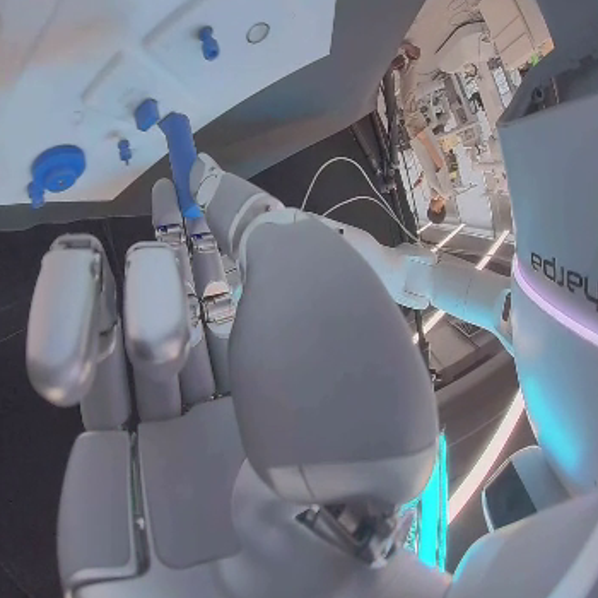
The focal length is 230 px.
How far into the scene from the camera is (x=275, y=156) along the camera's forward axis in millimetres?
584

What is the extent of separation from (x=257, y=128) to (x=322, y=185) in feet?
1.160

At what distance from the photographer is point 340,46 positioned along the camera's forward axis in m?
0.225

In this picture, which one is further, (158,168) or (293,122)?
(293,122)

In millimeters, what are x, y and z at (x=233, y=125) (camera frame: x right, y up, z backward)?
(-97, 214, -303)

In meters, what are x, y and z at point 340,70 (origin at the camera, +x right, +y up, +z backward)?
(0.078, 0.278, -0.286)

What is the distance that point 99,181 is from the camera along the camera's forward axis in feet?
0.730

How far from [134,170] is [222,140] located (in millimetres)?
155

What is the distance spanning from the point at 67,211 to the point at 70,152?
0.549 feet

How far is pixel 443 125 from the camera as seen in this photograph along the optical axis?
2.542m

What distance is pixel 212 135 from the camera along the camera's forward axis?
0.298 m

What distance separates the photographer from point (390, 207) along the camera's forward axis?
71.6 cm

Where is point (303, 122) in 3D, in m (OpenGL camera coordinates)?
(0.018, 0.299, -0.434)

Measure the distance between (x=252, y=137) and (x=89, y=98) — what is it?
0.317 meters

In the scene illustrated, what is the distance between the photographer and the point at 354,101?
44.5 cm

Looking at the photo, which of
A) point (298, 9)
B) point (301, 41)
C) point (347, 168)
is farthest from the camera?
point (347, 168)

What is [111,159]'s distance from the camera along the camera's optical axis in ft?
0.650

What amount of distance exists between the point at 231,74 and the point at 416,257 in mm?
444

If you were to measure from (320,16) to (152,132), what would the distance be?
0.708 feet

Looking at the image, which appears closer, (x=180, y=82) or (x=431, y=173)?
(x=180, y=82)

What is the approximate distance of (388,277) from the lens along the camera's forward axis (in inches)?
17.71

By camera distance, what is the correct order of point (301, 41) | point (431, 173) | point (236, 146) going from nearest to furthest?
point (301, 41)
point (236, 146)
point (431, 173)

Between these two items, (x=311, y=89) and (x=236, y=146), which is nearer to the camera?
(x=311, y=89)
